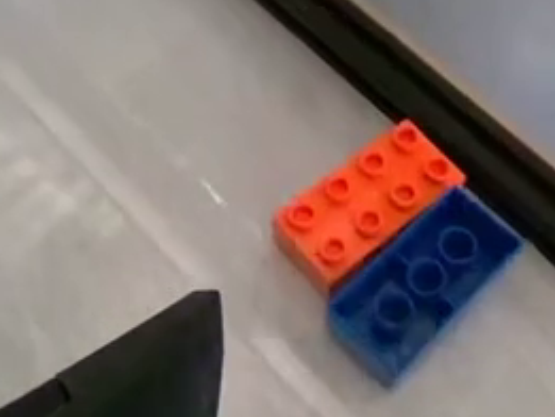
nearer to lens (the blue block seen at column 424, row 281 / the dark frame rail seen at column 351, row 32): the blue block
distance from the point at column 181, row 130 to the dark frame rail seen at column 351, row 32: 8.2 cm
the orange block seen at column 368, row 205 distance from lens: 24.3 cm
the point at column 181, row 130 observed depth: 28.5 cm
